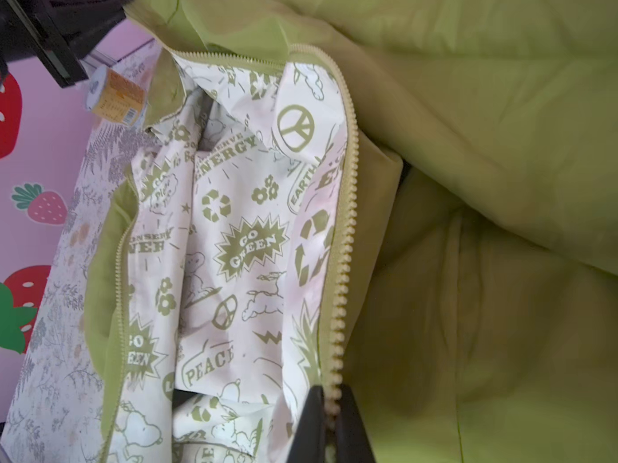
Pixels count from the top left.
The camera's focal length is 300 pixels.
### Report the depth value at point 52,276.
607mm.

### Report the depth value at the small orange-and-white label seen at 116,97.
505mm.

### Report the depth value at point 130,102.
521mm.

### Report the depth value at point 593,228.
112mm.

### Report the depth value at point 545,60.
130mm.

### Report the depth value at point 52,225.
678mm.

